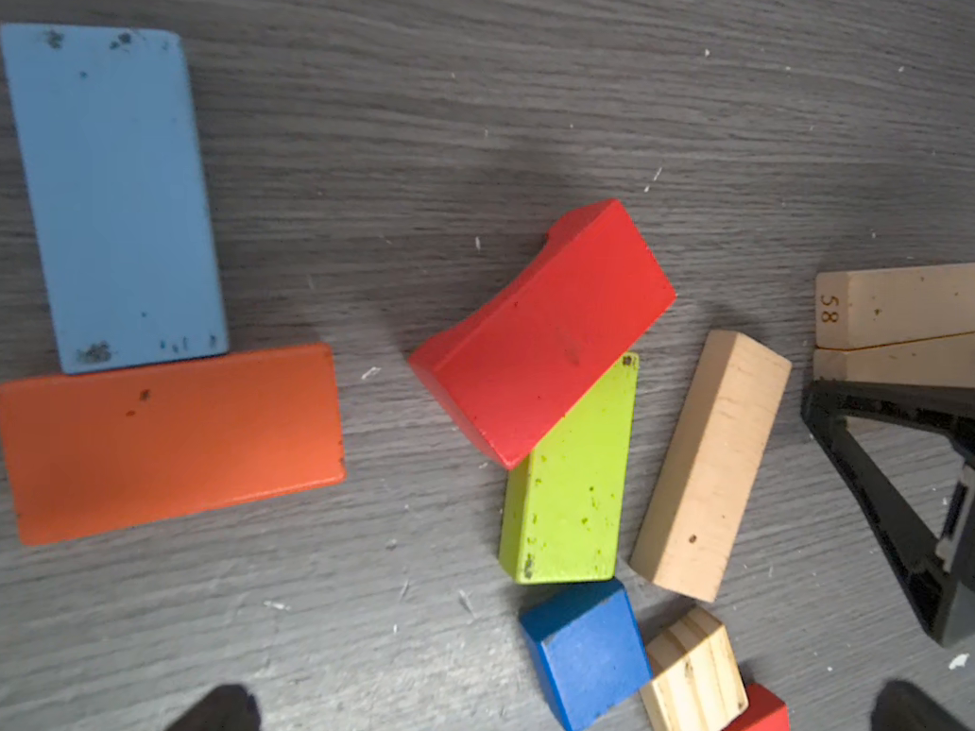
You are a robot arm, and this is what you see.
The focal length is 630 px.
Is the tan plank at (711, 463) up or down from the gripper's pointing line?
Down
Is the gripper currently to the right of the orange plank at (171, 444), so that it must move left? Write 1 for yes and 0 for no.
1
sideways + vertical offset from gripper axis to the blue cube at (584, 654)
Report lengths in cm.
0.9 centimeters to the right; 5.9 centimeters down
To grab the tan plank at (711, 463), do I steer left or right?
Right
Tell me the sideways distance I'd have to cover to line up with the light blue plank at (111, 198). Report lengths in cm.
8.5 centimeters to the left
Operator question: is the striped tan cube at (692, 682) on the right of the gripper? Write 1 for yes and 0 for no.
1
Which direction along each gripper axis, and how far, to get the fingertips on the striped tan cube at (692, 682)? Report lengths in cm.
4.3 centimeters to the right; 8.2 centimeters down; 7.0 centimeters forward
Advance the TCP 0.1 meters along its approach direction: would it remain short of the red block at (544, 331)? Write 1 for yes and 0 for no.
0
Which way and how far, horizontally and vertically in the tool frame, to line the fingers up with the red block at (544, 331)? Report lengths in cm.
0.1 centimeters to the left; 2.7 centimeters up
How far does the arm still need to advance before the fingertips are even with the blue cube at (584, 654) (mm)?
Approx. 61 millimeters
